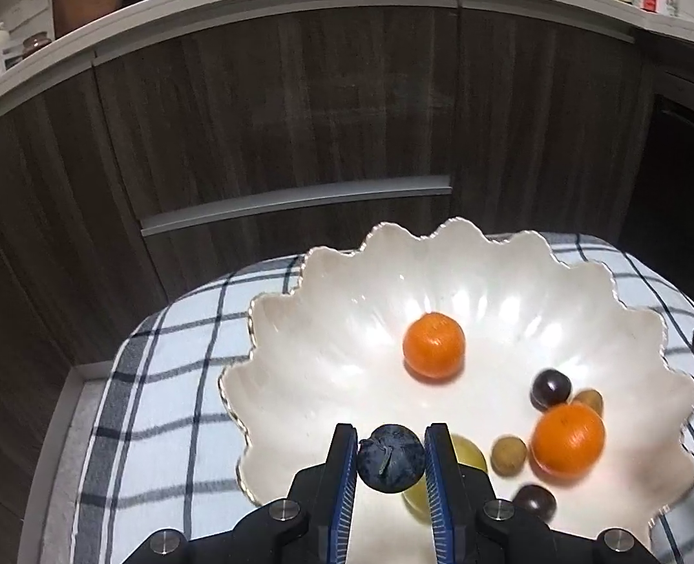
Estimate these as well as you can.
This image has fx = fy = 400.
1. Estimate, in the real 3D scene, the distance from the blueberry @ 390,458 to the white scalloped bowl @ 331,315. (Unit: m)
About 0.186 m.
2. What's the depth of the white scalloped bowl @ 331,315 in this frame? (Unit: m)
About 0.290 m from the camera.
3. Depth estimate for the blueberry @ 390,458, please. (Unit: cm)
Estimated at 10.7 cm.
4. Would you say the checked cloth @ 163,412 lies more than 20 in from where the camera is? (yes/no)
No.
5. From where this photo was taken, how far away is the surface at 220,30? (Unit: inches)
Maybe 19.7 in.
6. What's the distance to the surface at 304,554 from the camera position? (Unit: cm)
Roughly 6.5 cm from the viewpoint.
